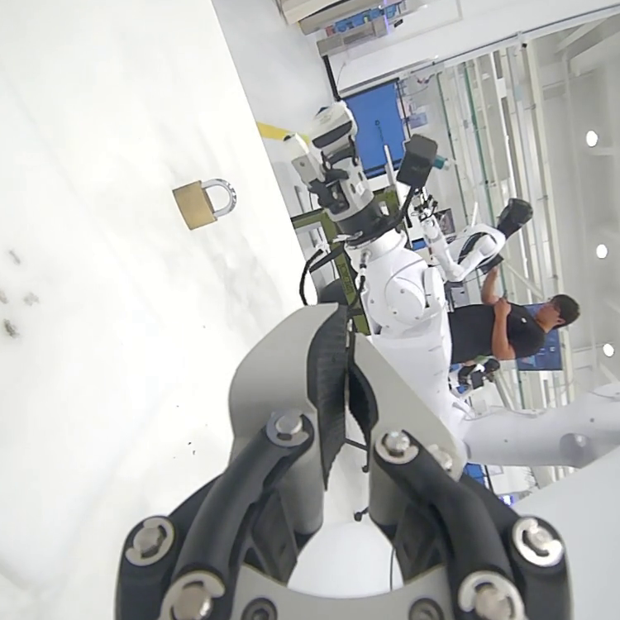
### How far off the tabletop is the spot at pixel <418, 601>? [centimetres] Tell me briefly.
It's 22.1 centimeters up.

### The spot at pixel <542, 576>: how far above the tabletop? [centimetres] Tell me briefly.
It's 24.1 centimeters up.

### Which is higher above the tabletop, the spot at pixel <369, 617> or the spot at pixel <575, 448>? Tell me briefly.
It's the spot at pixel <575, 448>.

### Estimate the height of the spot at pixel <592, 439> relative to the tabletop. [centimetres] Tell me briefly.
Its height is 40.9 centimeters.

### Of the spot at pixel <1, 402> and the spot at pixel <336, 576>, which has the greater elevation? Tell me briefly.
It's the spot at pixel <336, 576>.

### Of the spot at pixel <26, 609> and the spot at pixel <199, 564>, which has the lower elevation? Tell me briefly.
It's the spot at pixel <26, 609>.

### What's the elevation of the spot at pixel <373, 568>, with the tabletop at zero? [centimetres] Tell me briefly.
Its height is 12.1 centimeters.

